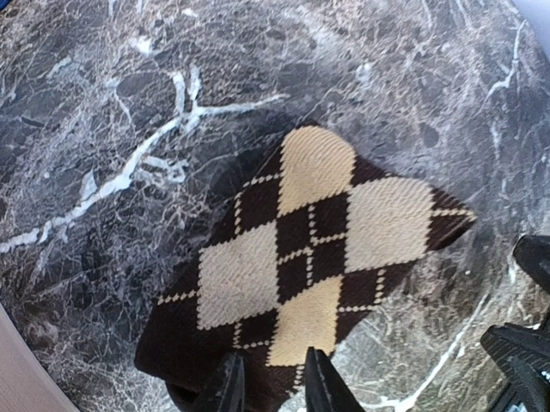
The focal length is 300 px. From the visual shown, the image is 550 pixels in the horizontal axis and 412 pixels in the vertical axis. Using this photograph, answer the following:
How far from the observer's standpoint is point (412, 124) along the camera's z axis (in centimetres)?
15.6

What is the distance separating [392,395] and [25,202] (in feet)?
0.77

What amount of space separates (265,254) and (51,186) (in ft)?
0.34

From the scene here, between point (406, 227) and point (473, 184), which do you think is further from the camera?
point (473, 184)

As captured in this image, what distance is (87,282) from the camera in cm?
11.7

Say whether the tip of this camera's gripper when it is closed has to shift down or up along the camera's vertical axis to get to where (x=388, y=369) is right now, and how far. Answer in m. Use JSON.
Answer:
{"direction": "down", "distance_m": 0.046}

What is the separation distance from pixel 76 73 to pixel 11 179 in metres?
0.06

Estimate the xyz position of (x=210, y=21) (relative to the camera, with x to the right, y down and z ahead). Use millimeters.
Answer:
(-30, -97, 132)

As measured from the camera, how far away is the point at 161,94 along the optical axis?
0.13 m

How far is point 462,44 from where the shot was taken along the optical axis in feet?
0.57

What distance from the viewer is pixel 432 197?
0.326 ft

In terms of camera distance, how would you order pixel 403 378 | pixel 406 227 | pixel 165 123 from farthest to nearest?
pixel 403 378
pixel 165 123
pixel 406 227

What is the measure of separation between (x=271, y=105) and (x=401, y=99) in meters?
0.08

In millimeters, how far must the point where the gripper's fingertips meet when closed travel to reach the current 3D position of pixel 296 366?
33

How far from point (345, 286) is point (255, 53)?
4.71 inches

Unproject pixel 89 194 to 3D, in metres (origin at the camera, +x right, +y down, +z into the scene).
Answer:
(-0.081, -0.006, 0.118)

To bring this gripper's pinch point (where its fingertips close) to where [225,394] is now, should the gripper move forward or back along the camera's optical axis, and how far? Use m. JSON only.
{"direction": "back", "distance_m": 0.028}

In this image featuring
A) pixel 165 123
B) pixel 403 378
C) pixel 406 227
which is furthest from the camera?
pixel 403 378

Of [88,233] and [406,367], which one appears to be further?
[406,367]

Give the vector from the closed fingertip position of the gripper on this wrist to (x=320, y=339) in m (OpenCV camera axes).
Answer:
(0.020, 0.005, 0.027)

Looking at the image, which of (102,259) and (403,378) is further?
(403,378)

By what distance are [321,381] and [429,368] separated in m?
0.14

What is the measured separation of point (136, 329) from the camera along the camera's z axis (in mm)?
121

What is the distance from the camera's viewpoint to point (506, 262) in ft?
0.57

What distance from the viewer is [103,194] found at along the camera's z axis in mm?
120

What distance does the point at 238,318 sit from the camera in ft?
0.35

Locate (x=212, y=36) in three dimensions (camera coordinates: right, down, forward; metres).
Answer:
(-0.028, -0.087, 0.132)
